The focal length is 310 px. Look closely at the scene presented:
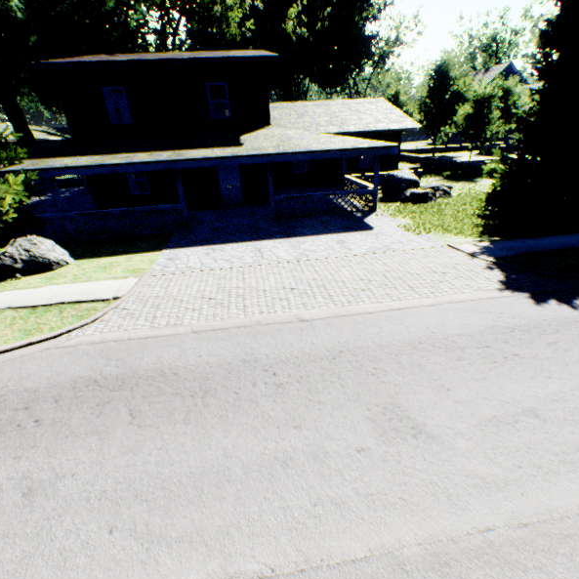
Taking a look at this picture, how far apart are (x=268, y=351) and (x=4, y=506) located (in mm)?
4006

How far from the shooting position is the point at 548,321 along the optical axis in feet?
21.0

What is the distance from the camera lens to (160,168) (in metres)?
12.8

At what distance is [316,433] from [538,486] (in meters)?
2.62

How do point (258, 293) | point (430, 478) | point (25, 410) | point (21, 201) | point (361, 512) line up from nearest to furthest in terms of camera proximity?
point (361, 512) → point (430, 478) → point (25, 410) → point (258, 293) → point (21, 201)

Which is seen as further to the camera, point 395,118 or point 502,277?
point 395,118

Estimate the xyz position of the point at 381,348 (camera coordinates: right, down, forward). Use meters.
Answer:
(1.75, 1.12, 5.93)

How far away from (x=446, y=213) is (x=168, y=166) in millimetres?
12250

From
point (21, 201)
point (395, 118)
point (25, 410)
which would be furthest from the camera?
point (395, 118)

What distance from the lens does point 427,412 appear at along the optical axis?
14.9 ft

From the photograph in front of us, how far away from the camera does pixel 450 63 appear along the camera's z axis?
27.1 m

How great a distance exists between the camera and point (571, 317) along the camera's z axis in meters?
6.48

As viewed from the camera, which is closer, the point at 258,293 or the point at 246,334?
the point at 246,334

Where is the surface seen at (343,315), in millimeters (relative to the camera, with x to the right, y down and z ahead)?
(1205, 597, 7007)

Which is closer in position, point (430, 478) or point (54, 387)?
point (430, 478)

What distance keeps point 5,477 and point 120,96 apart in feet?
87.7

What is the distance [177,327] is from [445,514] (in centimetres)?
576

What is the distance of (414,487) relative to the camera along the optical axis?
11.8ft

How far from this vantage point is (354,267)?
9390 millimetres

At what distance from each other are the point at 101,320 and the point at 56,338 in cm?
92

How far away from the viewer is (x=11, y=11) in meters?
24.2

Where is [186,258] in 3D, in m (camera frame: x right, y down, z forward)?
(-3.62, -1.09, 10.97)

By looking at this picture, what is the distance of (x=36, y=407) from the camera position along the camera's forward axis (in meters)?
5.03
